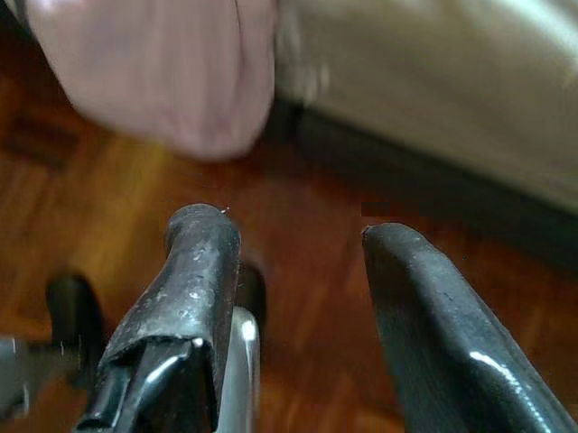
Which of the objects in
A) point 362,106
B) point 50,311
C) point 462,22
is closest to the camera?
point 462,22

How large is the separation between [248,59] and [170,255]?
0.965ft

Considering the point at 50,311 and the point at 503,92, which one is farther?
the point at 50,311

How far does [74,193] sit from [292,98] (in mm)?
464

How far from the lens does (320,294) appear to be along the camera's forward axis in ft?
2.086

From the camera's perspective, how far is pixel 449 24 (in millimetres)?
262

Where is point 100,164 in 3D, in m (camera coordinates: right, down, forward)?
(-0.333, -0.085, 0.644)

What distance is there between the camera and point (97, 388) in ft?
0.177

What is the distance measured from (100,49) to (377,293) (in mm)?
295

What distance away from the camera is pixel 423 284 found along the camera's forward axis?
6.6cm

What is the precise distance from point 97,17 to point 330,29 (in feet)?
0.571

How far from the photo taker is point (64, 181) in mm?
643

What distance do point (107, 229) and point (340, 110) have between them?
0.472 metres

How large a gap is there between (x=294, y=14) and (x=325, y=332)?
1.683ft

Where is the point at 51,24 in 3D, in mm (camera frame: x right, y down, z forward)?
(-171, -137, 262)

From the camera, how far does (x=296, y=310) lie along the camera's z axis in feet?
2.084

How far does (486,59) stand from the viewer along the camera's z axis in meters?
0.272

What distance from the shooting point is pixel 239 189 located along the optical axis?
641 mm

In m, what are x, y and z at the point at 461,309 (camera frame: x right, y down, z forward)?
(0.029, 0.016, 0.060)

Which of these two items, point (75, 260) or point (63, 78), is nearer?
point (63, 78)

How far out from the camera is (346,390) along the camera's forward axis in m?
0.632

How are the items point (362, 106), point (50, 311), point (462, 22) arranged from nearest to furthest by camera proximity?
point (462, 22), point (362, 106), point (50, 311)

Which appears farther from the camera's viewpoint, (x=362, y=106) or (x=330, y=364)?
(x=330, y=364)
